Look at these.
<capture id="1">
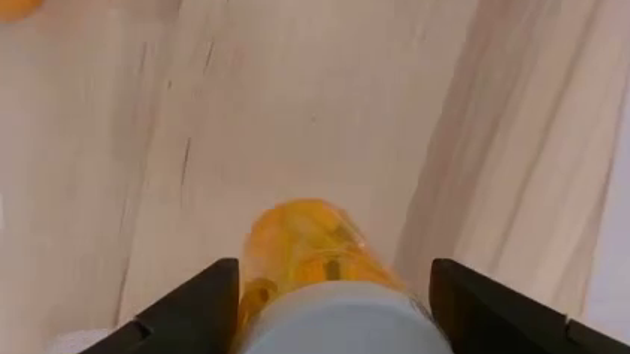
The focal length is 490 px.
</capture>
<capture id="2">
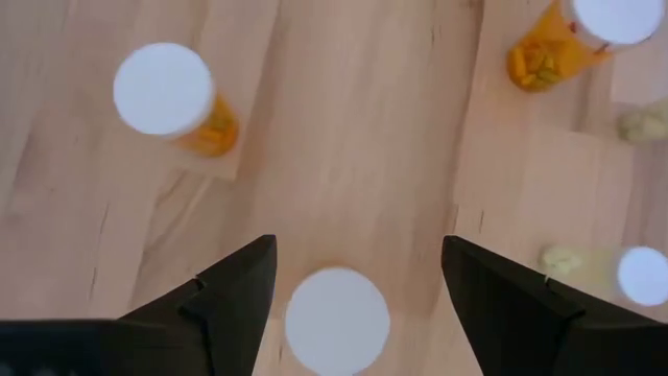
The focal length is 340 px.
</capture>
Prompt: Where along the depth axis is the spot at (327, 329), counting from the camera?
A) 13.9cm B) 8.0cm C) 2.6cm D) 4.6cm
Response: A

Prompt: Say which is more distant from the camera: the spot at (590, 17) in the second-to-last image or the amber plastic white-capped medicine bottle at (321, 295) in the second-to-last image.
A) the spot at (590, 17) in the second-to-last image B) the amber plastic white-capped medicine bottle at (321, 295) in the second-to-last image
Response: A

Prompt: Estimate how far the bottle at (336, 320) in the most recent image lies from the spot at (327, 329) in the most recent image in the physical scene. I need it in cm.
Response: 0.5cm

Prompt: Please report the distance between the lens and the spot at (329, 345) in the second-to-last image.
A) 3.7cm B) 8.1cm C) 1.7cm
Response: B

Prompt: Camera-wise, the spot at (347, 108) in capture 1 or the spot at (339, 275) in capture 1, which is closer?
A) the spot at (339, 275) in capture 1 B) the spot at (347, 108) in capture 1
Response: A

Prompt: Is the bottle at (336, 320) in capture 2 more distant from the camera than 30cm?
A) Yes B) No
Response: B

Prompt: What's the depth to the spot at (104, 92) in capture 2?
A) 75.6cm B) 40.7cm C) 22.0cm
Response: C

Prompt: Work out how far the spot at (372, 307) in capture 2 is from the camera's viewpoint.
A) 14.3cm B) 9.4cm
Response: A

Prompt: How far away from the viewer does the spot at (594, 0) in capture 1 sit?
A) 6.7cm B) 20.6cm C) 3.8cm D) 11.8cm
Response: B

